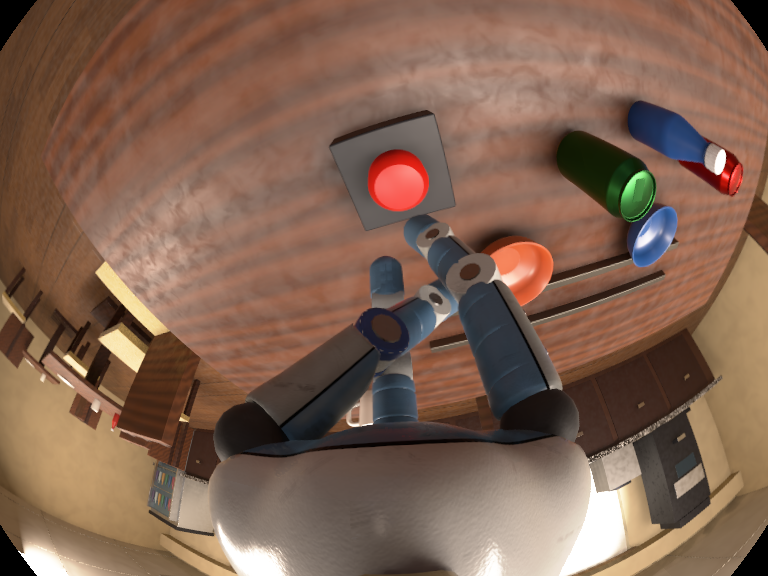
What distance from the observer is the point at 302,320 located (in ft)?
1.44

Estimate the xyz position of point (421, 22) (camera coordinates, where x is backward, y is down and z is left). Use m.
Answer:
(-0.164, -0.246, -0.035)

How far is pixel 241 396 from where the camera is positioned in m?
2.40

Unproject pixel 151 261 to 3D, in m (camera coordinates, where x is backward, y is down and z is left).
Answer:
(-0.336, -0.044, 0.388)

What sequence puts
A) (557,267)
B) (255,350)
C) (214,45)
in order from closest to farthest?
(214,45)
(557,267)
(255,350)

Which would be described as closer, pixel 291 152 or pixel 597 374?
pixel 291 152

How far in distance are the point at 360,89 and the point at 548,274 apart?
0.32m

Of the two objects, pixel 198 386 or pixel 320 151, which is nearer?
pixel 320 151

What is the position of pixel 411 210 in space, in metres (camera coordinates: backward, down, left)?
(-0.269, -0.079, -0.028)

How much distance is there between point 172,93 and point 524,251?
486 mm

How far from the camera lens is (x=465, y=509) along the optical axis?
0.071 ft

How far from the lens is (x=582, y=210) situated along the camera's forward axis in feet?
0.99

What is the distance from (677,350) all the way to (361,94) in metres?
4.39

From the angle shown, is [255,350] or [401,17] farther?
[255,350]

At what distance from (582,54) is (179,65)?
1.439 ft

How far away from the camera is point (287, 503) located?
0.03 meters

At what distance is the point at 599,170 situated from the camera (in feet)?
0.59

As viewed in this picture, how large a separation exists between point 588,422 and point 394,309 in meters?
3.33

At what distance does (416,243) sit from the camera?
4.51 inches

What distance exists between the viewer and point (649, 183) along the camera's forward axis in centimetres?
15.1

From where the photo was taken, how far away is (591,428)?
6.710ft

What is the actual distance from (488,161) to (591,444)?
10.492 feet

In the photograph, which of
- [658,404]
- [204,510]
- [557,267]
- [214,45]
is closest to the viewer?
[214,45]
